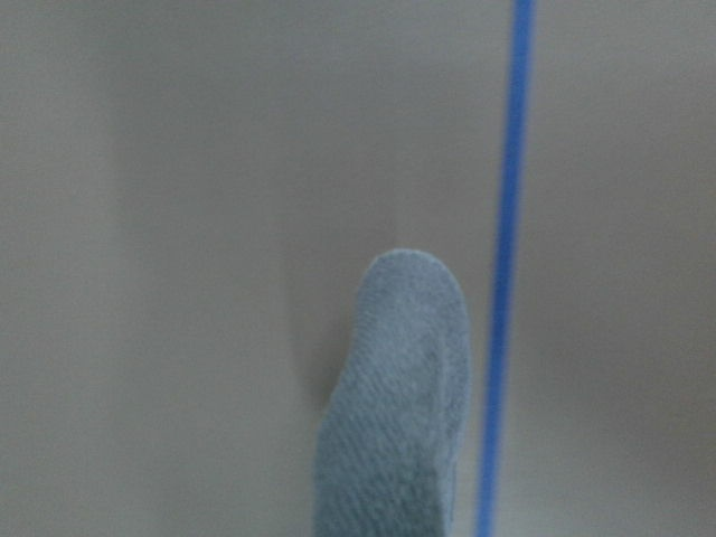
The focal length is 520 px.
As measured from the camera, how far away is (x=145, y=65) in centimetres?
24.8

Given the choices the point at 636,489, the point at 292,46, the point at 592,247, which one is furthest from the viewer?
the point at 636,489

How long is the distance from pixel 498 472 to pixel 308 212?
0.178 metres

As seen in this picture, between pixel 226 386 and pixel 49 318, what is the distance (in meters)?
0.097

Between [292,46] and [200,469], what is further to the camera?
[200,469]

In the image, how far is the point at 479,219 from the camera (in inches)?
10.40

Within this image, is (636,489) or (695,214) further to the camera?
(636,489)

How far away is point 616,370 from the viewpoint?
280mm

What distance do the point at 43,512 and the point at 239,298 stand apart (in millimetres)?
165

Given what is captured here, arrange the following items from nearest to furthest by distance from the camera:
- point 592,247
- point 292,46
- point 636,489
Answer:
point 292,46 → point 592,247 → point 636,489

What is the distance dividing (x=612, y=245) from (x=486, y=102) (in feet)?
0.325

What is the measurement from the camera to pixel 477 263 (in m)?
0.268

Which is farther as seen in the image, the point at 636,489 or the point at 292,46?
the point at 636,489

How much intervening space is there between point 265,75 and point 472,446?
0.731 ft

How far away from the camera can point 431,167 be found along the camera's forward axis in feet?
0.850

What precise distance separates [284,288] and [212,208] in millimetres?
54

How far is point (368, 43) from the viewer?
0.816 feet

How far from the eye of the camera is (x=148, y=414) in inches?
10.89

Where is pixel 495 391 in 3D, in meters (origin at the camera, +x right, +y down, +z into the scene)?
(0.073, 0.067, 0.280)

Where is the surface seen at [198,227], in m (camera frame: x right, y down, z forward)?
(-0.081, -0.020, 0.261)

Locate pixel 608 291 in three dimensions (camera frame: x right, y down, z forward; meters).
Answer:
(0.131, 0.013, 0.272)

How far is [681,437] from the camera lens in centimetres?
28.7

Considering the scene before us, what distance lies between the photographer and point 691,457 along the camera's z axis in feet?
0.949
